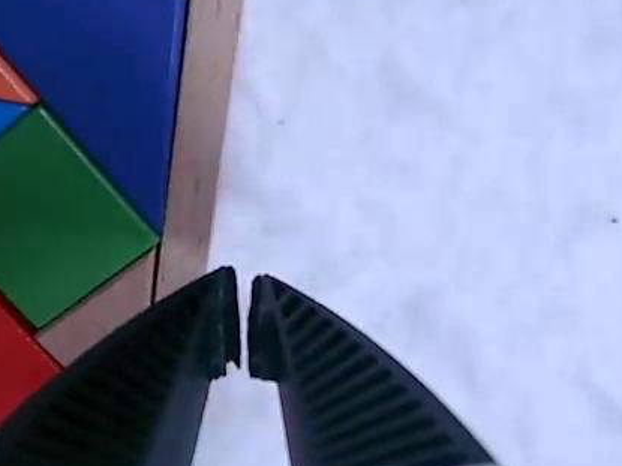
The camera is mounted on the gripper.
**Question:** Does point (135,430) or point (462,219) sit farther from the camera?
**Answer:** point (462,219)

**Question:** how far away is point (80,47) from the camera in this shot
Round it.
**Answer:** around 12 cm

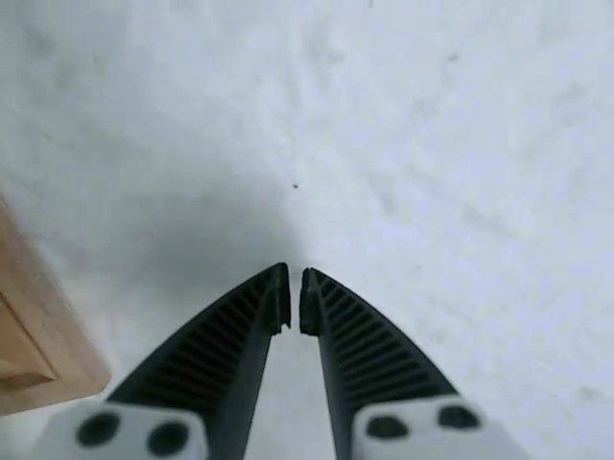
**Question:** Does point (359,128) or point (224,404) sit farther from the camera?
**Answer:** point (359,128)

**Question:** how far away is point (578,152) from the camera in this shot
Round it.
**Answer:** around 12 cm

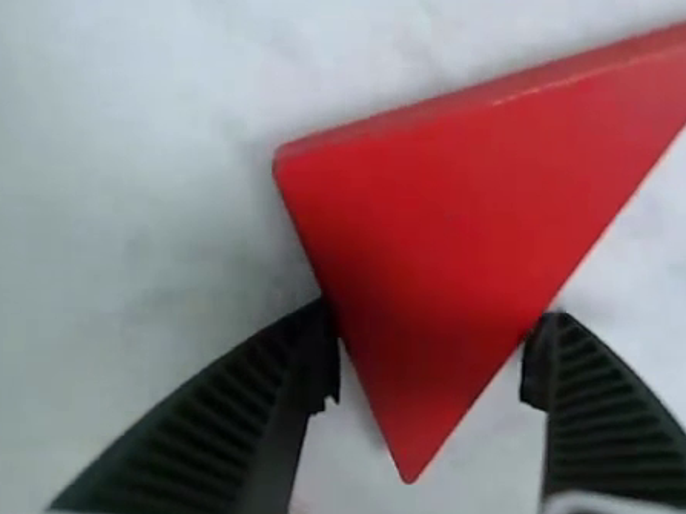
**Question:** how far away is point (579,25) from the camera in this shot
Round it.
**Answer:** around 10 cm

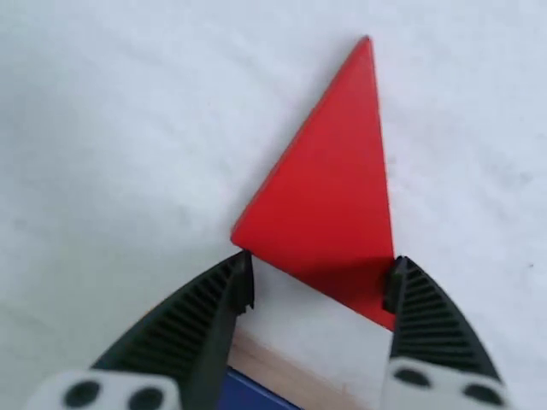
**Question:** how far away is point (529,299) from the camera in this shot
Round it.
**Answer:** around 13 cm

